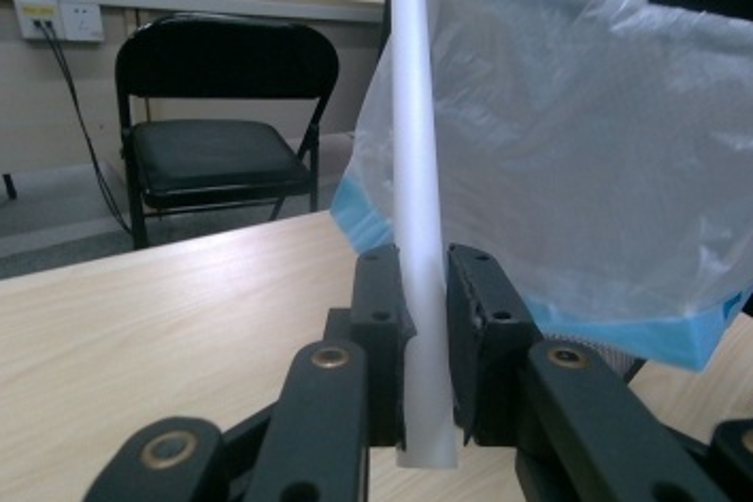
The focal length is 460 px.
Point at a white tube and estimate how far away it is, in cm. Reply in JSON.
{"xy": [430, 452], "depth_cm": 8.9}
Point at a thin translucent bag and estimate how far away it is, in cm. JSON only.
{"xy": [632, 111], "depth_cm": 16.9}
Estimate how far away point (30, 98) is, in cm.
118.6
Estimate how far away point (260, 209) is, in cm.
176.1
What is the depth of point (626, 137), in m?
0.174
